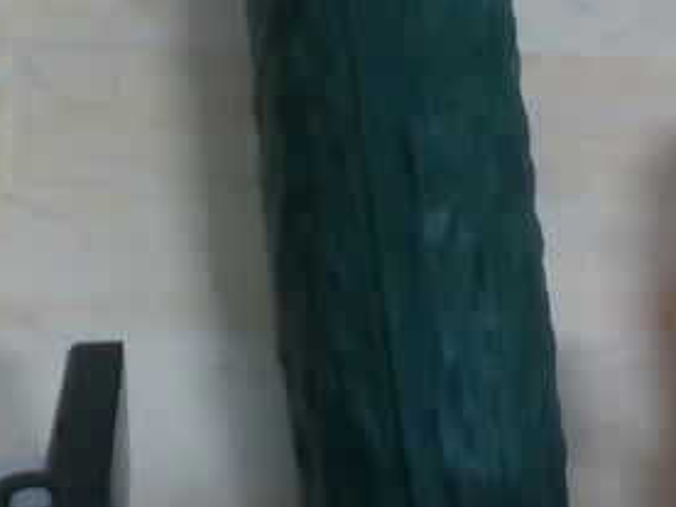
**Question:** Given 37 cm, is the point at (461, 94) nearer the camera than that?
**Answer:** Yes.

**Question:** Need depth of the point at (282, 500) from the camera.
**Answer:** Around 21.5 cm.

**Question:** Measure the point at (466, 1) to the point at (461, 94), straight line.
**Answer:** Around 1.4 cm.

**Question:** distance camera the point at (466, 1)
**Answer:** Around 20.8 cm.

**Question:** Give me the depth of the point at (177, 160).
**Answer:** Around 22.5 cm.

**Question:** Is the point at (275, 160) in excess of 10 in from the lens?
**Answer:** No.

